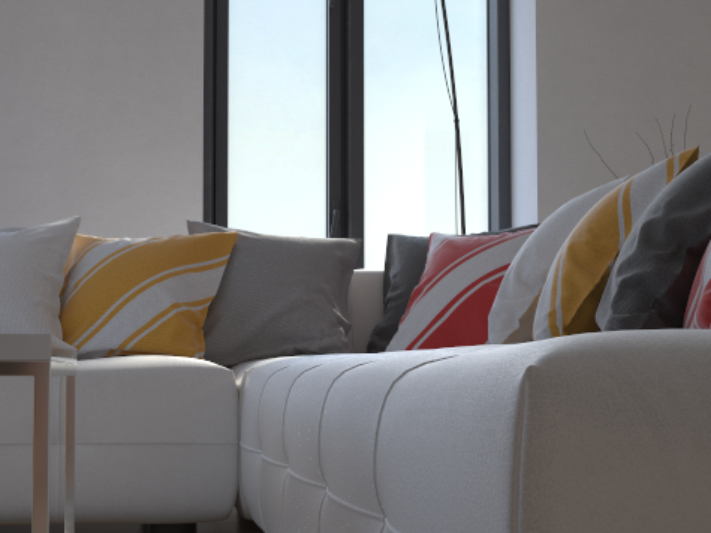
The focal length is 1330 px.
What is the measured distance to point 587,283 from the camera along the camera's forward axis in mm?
2647

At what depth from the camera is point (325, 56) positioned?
5.58 metres

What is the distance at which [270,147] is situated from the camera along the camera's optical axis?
217 inches

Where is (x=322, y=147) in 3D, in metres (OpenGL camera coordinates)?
(-0.14, 0.50, -5.55)

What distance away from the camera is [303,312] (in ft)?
12.5

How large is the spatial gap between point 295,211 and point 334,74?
59cm

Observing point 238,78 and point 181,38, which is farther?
point 238,78

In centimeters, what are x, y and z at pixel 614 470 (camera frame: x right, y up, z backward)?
(19, -15, -101)

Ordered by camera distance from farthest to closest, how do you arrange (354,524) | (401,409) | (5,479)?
(5,479), (354,524), (401,409)

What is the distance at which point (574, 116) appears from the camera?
17.3 feet

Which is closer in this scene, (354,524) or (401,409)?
(401,409)

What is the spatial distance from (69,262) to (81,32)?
134 cm

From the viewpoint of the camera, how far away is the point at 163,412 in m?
3.07

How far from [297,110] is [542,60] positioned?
1.03 metres

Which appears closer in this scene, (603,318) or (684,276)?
(684,276)

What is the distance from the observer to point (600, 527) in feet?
3.28

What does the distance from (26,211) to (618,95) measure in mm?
2342

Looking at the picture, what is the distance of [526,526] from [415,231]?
4.61m

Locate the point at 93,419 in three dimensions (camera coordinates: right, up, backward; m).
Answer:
(-0.61, -0.36, -3.04)

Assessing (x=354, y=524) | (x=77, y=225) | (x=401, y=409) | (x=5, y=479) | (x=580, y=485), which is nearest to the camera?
(x=580, y=485)

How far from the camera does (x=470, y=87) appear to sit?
18.6ft

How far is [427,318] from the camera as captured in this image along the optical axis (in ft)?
11.9

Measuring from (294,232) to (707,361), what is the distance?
176 inches
